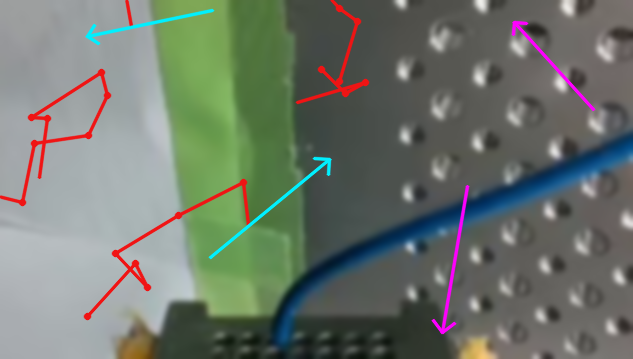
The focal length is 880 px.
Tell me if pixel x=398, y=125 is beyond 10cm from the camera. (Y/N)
Y
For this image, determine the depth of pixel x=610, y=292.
around 26.1cm
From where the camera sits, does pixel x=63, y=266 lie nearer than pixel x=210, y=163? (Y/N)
N
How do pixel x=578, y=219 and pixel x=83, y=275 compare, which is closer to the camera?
pixel x=578, y=219
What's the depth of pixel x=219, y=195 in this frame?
around 29.0cm
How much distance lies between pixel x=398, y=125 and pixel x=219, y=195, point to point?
around 7.1cm
